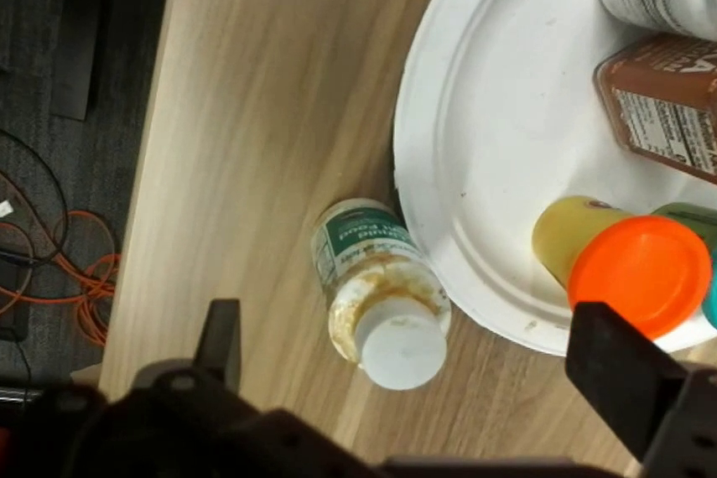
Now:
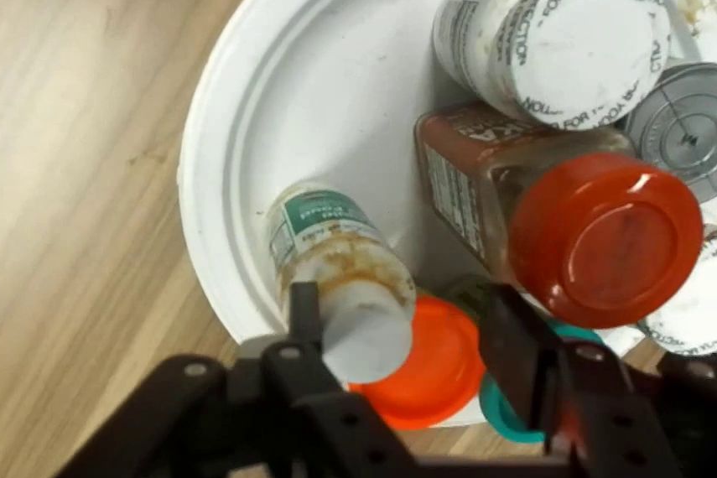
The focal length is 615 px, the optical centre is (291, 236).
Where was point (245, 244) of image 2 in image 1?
[460, 226]
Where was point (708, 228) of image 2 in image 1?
out of view
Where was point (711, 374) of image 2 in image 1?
on the gripper
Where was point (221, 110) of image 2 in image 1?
[424, 112]
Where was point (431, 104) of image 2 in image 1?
[609, 51]
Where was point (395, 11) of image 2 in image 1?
out of view
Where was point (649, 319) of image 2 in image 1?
out of view
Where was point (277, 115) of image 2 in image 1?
[465, 102]
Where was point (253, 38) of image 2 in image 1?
[443, 40]
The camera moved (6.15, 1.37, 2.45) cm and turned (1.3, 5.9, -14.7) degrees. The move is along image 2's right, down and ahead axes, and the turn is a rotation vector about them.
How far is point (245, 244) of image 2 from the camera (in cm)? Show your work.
Match in image 1: (460, 226)
Lens distortion: small
With the camera's turn undone = (460, 226) rotated by (-1.3, -5.9, 14.7) degrees = (390, 274)
Shift in x = 390 - 245 = 145 px
Pixels from centre = 390 - 291 = 99 px
Depth = (focal length × move right - pixels from centre × move ahead) / shift = (615 × 6.15 - 99 × 2.45) / 145 = (3782.25 - 242.55) / 145 = 3539.7 / 145 = 24.4 cm
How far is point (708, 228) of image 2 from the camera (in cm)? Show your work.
Match in image 1: out of view, so can't triangulate
Estimated depth ≈ 18.5 cm
